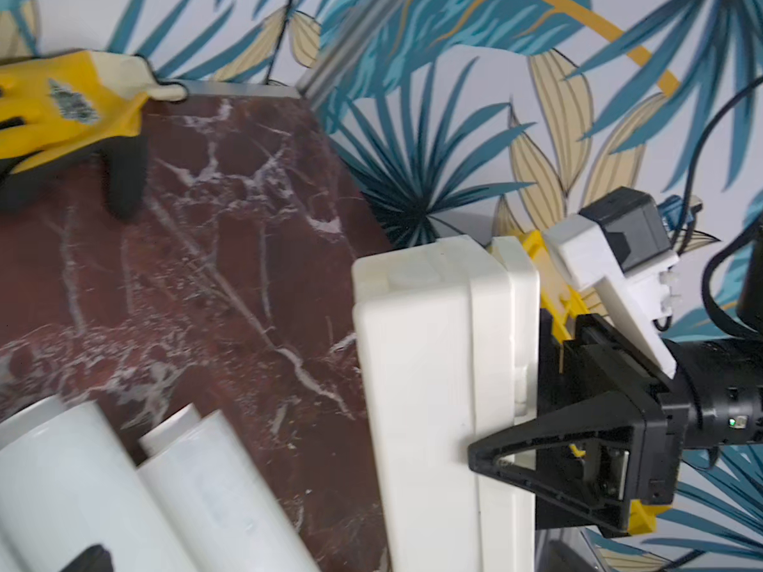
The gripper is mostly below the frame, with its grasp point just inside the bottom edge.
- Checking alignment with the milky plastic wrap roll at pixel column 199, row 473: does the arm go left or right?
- Easy: left.
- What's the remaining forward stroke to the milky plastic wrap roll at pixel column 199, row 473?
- Still 14.1 cm.
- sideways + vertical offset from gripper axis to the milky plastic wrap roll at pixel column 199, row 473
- It's 7.9 cm left and 12.0 cm down.
